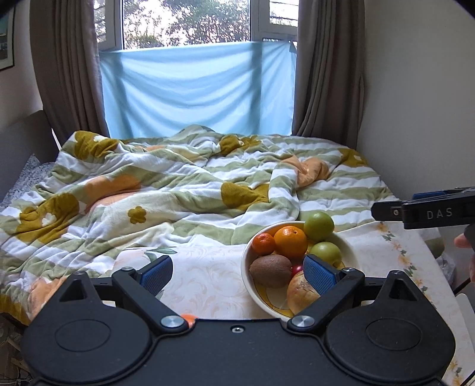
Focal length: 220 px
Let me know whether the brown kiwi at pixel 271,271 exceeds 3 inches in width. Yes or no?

No.

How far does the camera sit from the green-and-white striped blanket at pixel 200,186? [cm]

From the viewpoint of this photo, the green-and-white striped blanket at pixel 200,186 is 78.2 centimetres away.

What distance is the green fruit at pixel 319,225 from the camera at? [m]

In this image, the depth of the green fruit at pixel 319,225 is roughly 0.342 metres.

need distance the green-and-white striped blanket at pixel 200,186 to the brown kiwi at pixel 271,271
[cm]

The distance of the green-and-white striped blanket at pixel 200,186 from the brown kiwi at pixel 271,271 is about 53.8 centimetres.

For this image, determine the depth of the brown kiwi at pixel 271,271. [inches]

The range from the camera to the brown kiwi at pixel 271,271 is 11.9 inches.

